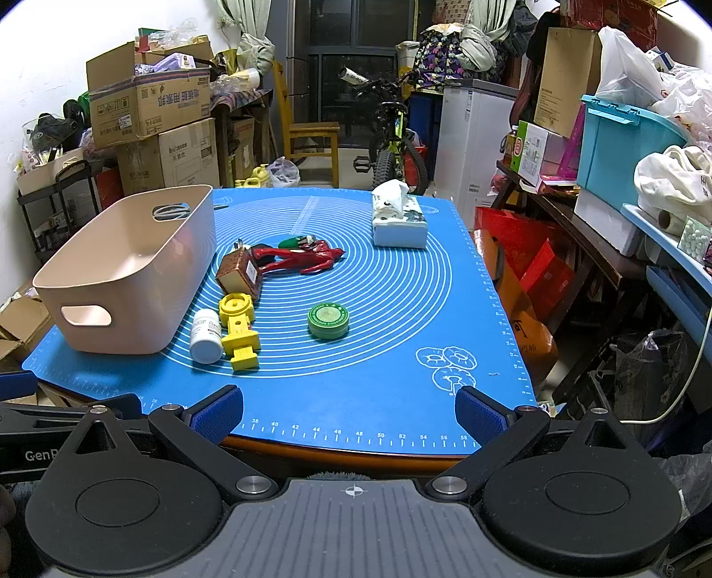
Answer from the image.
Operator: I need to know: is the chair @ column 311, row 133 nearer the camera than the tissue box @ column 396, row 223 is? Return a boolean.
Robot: false
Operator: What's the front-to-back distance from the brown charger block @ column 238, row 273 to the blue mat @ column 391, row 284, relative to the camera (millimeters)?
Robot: 84 millimeters
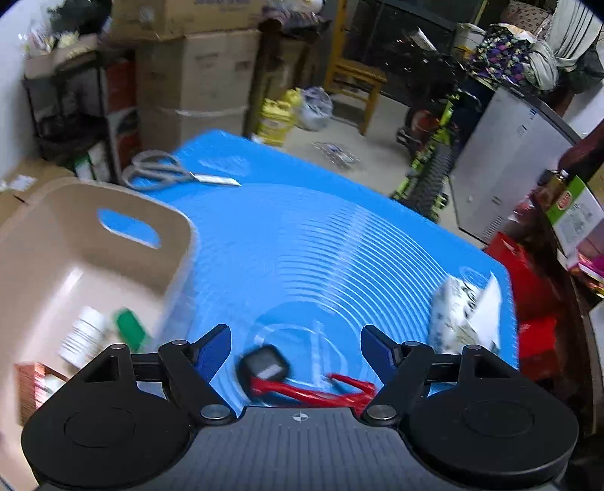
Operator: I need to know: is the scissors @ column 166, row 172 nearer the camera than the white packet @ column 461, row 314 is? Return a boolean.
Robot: false
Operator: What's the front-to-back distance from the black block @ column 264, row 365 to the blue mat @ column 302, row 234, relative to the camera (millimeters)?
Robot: 143 millimeters
